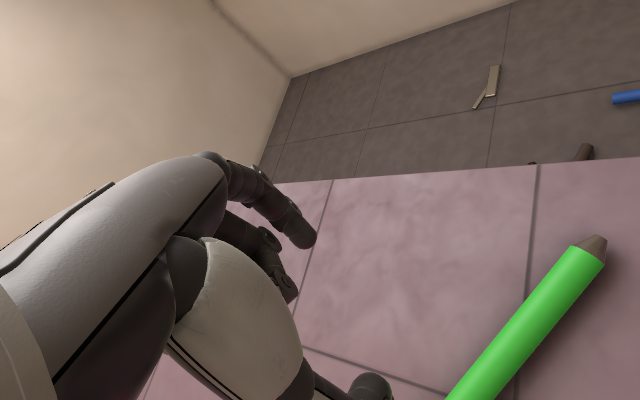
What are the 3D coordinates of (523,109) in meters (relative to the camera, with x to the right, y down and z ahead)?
(0.615, -0.273, 1.153)

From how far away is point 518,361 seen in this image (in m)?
0.246

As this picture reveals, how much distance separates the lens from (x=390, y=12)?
5.090 feet

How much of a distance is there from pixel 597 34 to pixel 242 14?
141.3 cm

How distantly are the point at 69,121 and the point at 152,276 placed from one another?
1.565 m

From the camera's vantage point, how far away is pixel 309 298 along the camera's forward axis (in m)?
0.401

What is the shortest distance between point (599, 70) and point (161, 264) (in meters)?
1.328

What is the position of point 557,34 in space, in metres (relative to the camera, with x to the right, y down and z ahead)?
(0.742, -0.517, 1.193)

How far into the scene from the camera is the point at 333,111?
5.761 feet

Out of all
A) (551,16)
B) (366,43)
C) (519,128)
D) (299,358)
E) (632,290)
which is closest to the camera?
(299,358)

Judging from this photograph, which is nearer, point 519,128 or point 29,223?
point 519,128

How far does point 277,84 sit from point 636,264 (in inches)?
78.35

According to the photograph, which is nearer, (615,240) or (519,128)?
(615,240)

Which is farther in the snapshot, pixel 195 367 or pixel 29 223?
pixel 29 223

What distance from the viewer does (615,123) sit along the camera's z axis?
97.3 cm

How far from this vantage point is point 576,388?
0.235m

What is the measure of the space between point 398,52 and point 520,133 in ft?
2.390

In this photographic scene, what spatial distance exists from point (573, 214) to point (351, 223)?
201mm

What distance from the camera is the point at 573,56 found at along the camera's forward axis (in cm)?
112.6

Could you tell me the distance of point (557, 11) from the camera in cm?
123.0

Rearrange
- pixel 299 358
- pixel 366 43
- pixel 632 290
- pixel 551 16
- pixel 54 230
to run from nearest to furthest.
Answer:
1. pixel 54 230
2. pixel 299 358
3. pixel 632 290
4. pixel 551 16
5. pixel 366 43

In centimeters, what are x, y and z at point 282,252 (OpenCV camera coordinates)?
(-4.5, 6.3, 45.9)

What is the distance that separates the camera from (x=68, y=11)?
1.349 m
